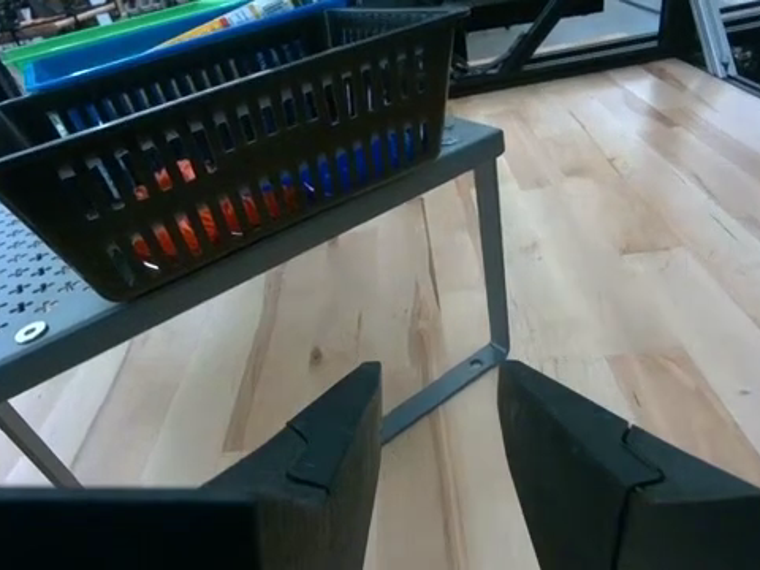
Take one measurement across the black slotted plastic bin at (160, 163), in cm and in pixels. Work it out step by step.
True size ≈ 14.1 cm
Opposite edges: (18, 215), (447, 87)
Size in the image = sqrt((447 - 18)^2 + (215 - 87)^2) = 448 px
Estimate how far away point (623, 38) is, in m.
0.72
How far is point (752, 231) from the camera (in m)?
0.35
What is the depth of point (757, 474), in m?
0.21
